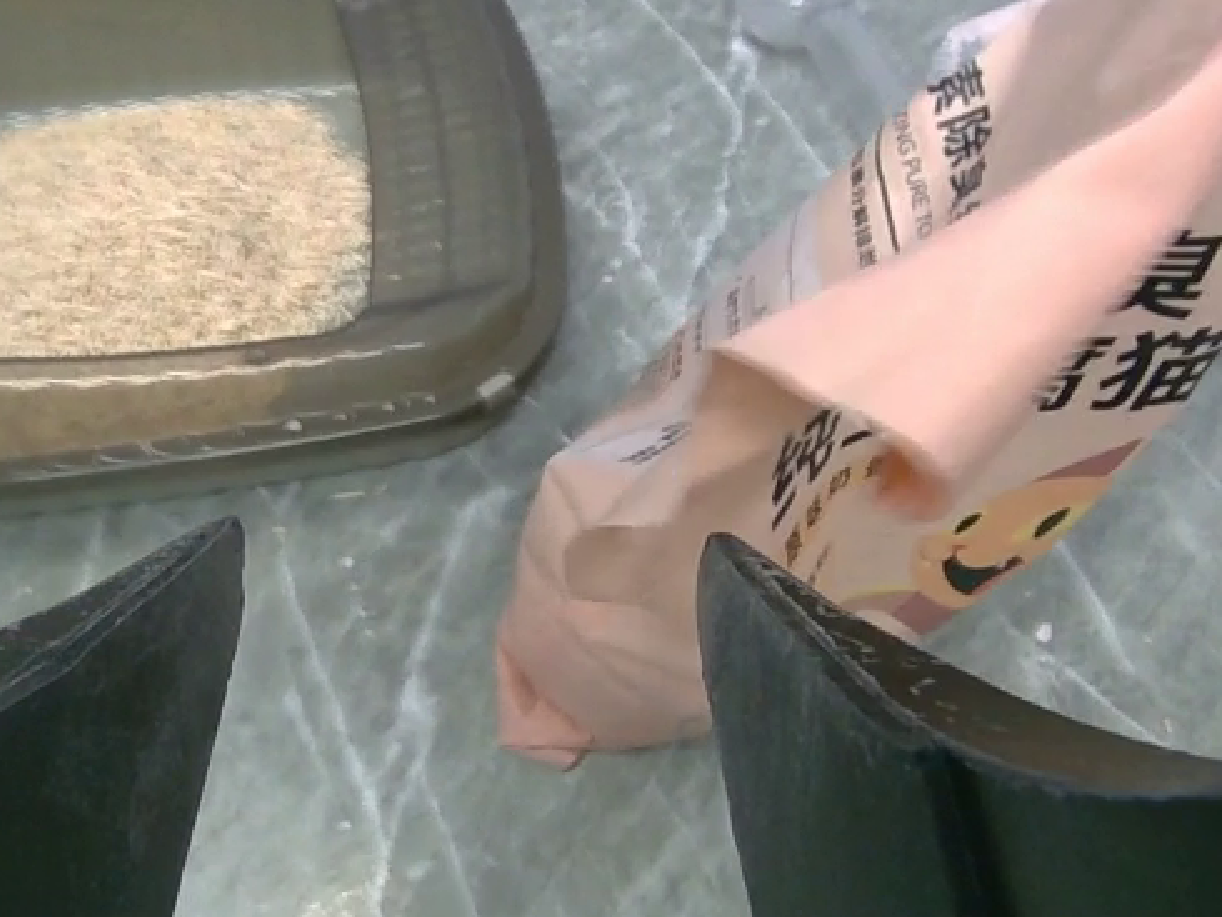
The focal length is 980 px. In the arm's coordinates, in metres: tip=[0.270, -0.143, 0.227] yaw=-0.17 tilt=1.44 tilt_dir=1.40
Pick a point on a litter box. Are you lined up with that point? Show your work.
Litter box: at (463, 131)
Where the gripper would land, going straight down: (493, 822)
Error right in the image ≈ -0.016 m
Error up in the image ≈ 0.242 m
Image right, in the arm's axes = (cos(yaw), sin(yaw)) = (cos(-0.17), sin(-0.17)) = (0.986, -0.169)
Image up, in the arm's axes = (-sin(yaw), cos(yaw)) = (0.169, 0.986)
Move = error right × image right + error up × image up = -0.016 × (0.986, -0.169) + 0.242 × (0.169, 0.986) = (0.025, 0.241) m
Target = tip + move = (0.270, -0.143) + (0.025, 0.241) = (0.295, 0.098) m
Distance to move = √(0.025² + 0.241²) = 0.242 m
Lined up (within 0.02 m)? 0.242 ≥ 0.02, so no
